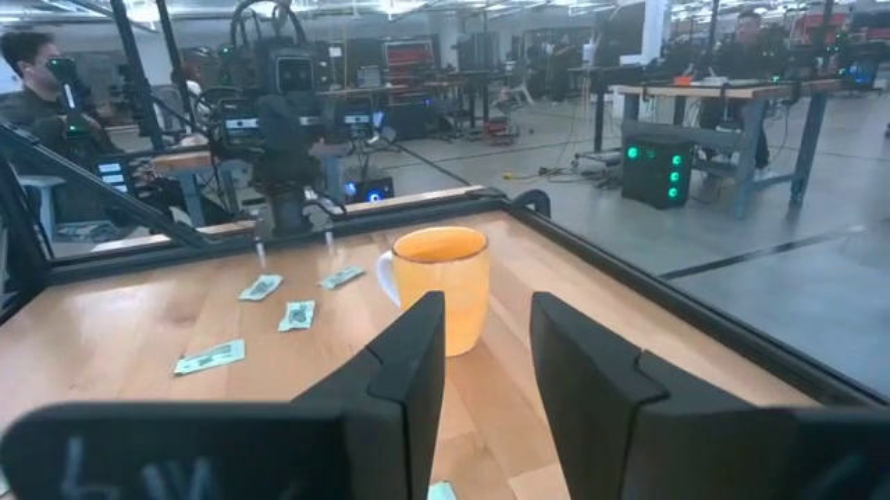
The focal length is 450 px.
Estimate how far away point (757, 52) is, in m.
3.117
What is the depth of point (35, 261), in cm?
63.4
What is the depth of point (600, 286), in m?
0.527
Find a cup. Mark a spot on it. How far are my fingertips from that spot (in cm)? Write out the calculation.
Where the fingertips would meet: at (489, 326), depth ≈ 10.9 cm
Cup: at (447, 272), depth ≈ 37.3 cm
Forward = object depth − fingertip depth = 37.3 − 10.9 = 26.4 cm
Right of the fingertips ≈ -0.9 cm
Down from the fingertips ≈ 0.1 cm
Distance = √(forward² + right² + down²) = √(26.4² + (-0.9)² + 0.1²) = 26.4 cm
